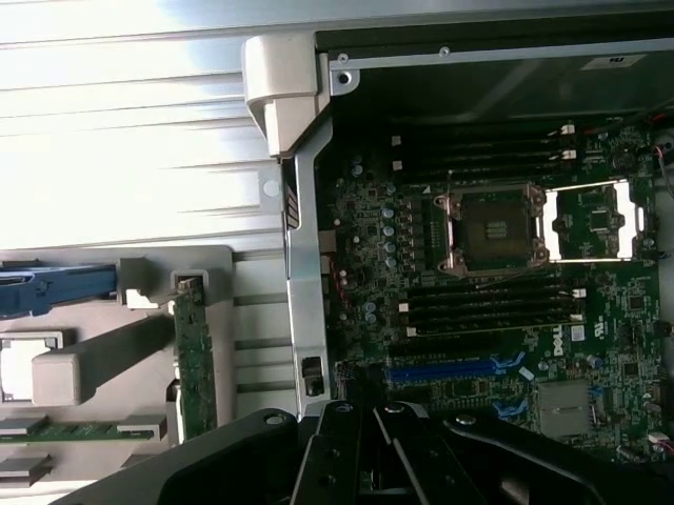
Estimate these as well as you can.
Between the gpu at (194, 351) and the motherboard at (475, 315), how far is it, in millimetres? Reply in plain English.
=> About 230 millimeters.
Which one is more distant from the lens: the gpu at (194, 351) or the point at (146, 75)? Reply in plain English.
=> It's the point at (146, 75).
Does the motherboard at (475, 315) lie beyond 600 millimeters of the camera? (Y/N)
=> N
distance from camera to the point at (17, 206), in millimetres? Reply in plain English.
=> Depth: 368 millimeters.
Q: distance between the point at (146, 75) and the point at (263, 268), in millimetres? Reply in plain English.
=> approx 200 millimeters
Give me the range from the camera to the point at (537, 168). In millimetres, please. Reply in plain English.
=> 349 millimeters, roughly.
